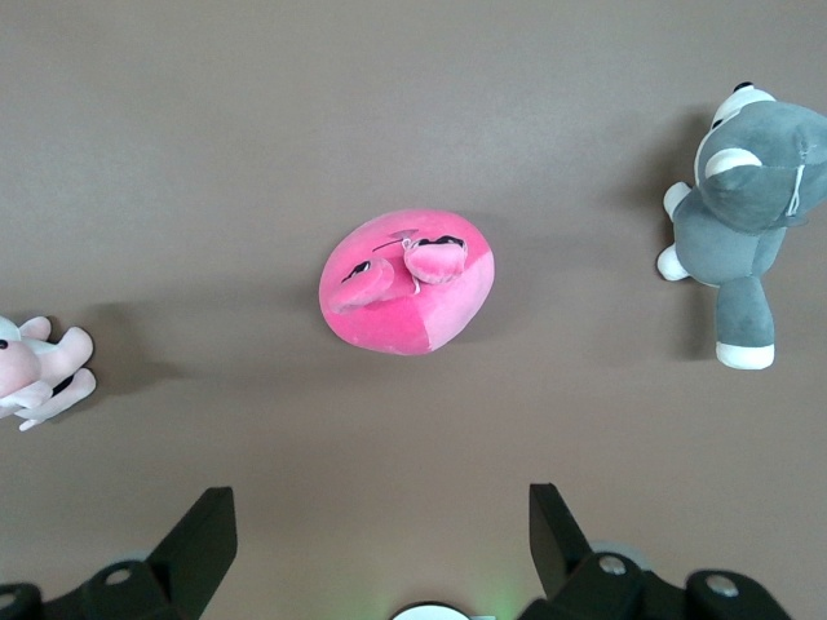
**Question:** How far would the fingers have to move in a straight line to touch the pink toy? Reply in plain English.
**Answer:** That's about 11.5 inches.

